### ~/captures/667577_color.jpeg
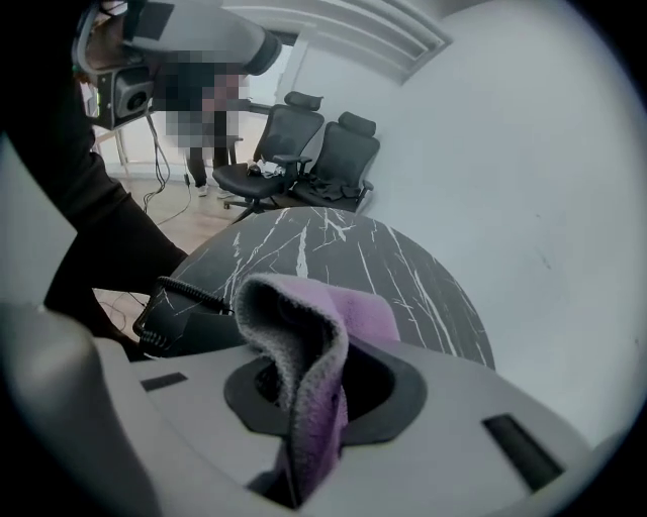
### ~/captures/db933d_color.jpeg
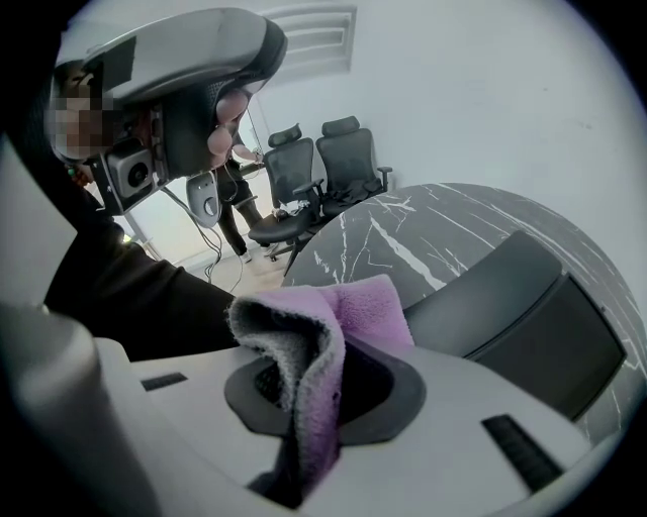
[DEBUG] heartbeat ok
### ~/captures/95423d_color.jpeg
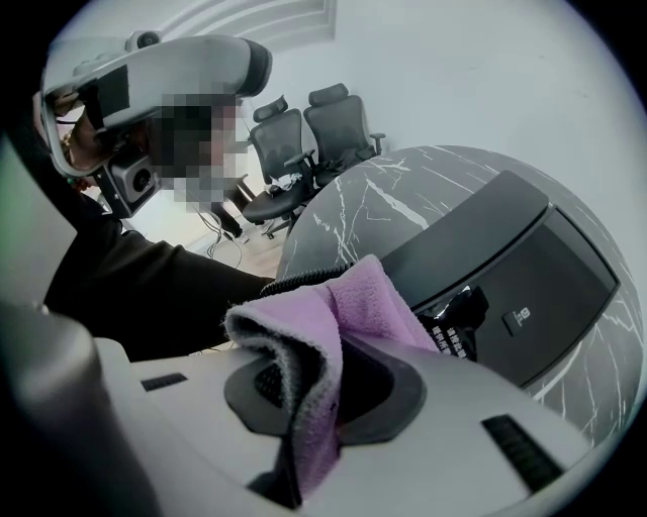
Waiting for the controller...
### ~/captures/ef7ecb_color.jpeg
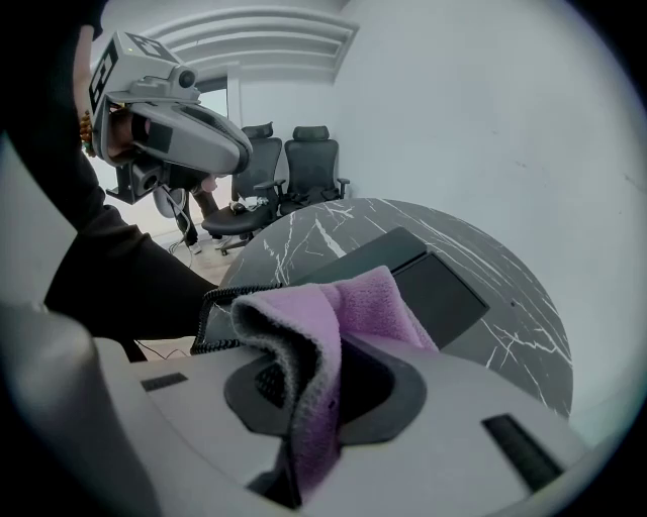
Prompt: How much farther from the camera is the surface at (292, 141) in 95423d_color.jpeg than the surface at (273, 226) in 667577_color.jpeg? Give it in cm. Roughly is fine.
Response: 71

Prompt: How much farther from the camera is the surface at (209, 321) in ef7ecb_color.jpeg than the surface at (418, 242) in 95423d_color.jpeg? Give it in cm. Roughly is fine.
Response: 6

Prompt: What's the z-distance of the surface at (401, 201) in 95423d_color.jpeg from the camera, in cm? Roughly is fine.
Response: 23

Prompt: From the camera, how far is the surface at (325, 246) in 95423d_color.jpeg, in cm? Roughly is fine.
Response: 21

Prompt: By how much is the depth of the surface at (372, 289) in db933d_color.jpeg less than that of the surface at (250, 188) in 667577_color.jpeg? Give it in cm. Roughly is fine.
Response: 78

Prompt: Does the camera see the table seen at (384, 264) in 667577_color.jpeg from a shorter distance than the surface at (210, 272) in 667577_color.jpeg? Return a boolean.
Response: false

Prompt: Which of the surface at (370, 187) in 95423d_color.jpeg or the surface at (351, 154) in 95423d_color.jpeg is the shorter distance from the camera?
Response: surface at (370, 187) in 95423d_color.jpeg

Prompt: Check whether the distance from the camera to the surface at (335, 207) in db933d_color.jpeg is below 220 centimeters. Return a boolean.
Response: true

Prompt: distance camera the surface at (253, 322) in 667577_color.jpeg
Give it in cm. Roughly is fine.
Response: 8

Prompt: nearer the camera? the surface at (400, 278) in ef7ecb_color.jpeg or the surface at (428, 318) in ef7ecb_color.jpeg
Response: surface at (428, 318) in ef7ecb_color.jpeg

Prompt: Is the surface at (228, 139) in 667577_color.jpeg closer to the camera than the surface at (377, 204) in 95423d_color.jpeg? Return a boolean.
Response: false

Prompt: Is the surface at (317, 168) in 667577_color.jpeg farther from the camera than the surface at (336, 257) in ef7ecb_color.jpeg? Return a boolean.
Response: true

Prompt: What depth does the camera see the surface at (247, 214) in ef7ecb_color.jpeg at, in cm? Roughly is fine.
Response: 105

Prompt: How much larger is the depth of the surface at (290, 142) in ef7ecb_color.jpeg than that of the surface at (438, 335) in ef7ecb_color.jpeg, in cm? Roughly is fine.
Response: 117

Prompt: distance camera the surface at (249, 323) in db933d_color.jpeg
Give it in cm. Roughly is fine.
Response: 8

